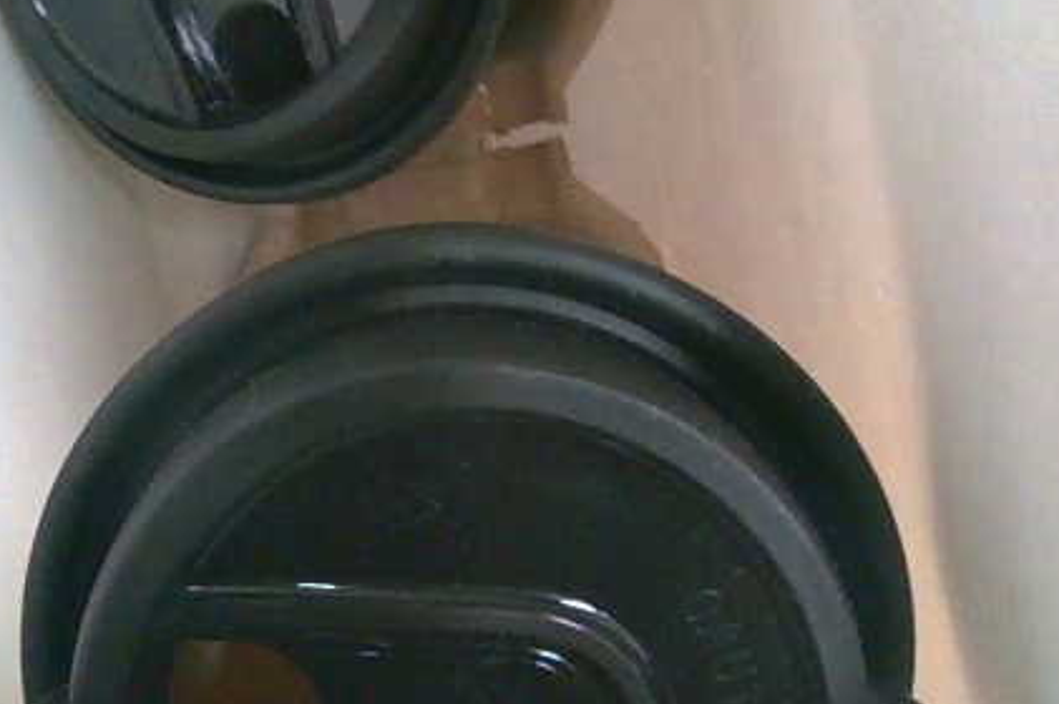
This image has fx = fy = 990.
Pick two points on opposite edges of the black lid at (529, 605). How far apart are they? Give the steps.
True size ≈ 8.7 cm
Endpoints: (26, 605), (906, 605)
Size in pixels = 906 - 26 = 880 px
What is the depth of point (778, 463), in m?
0.097
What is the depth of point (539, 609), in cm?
8.4
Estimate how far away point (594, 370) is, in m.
0.082
